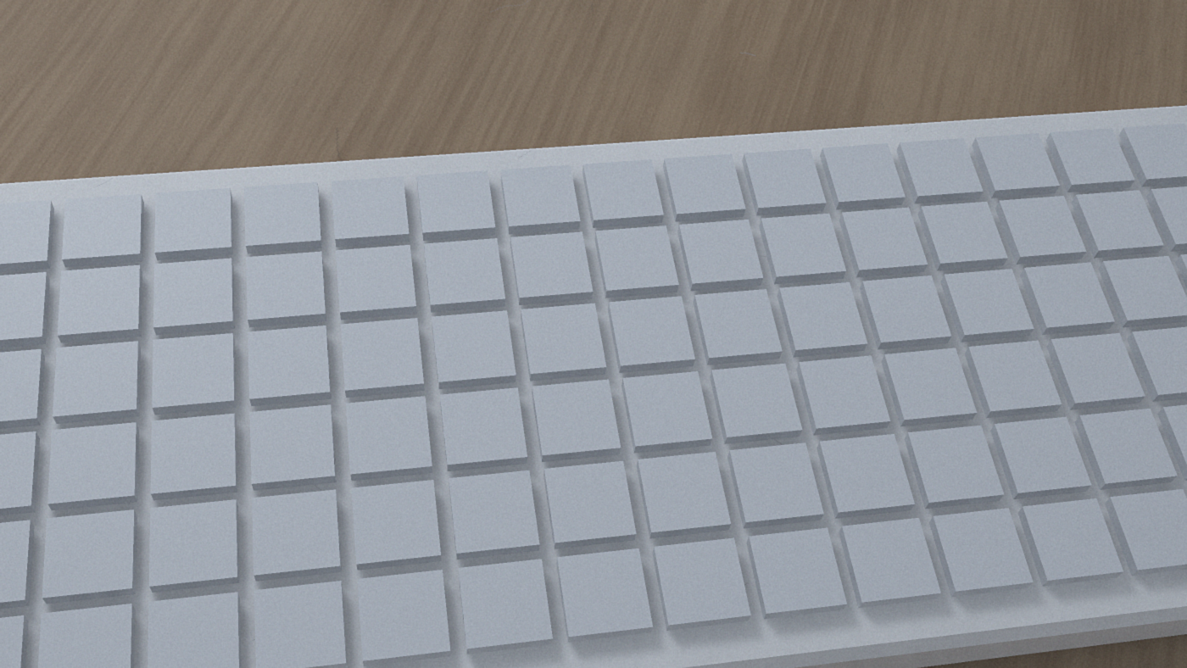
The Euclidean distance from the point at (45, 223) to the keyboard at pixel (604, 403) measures 13 centimeters.
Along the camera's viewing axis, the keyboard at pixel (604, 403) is 29 centimeters out.
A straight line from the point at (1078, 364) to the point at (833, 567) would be 8 centimeters long.
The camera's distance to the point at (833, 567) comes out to 27 centimeters.
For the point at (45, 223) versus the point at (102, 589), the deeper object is the point at (45, 223).
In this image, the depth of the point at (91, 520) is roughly 26 centimeters.
